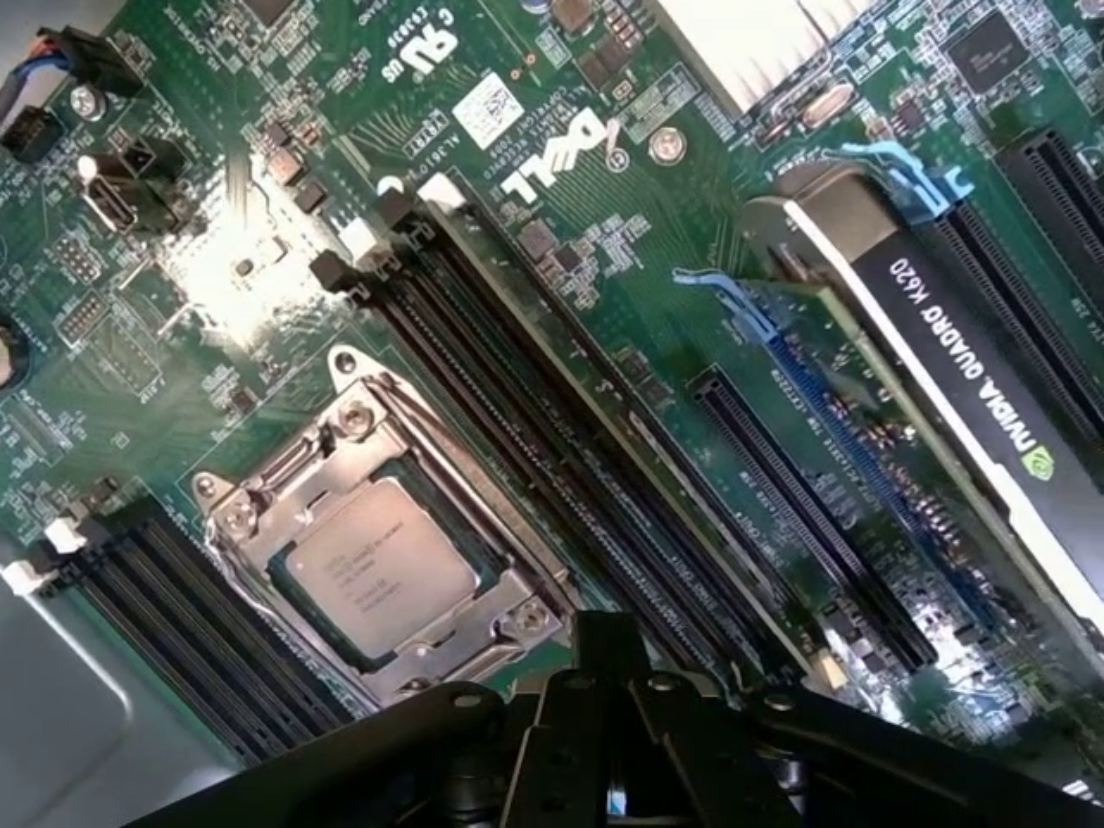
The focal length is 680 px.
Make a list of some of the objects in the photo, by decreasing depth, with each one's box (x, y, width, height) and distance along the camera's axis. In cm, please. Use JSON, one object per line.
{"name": "silver CPU processor", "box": [191, 347, 383, 364], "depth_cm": 17.7}
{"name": "green computer motherboard", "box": [0, 0, 1104, 792], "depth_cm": 17.6}

